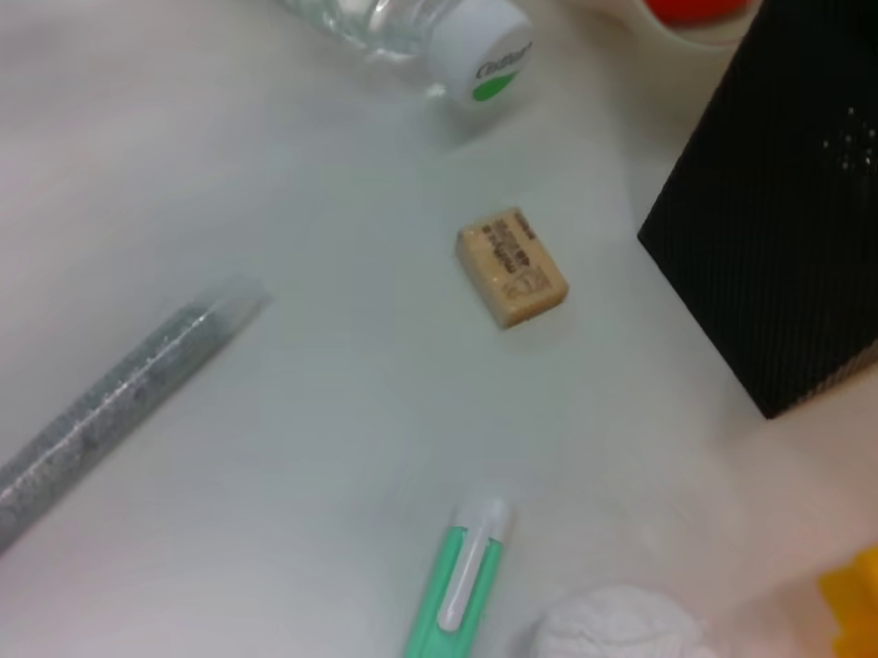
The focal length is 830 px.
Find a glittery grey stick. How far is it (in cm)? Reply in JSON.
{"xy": [59, 455], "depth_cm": 21.7}
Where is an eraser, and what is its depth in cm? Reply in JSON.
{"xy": [516, 277], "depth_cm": 24.5}
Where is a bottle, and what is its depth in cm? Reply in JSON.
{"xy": [473, 44], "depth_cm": 24.6}
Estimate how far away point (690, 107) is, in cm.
29.3
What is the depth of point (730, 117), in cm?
20.6
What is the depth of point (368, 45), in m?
0.294
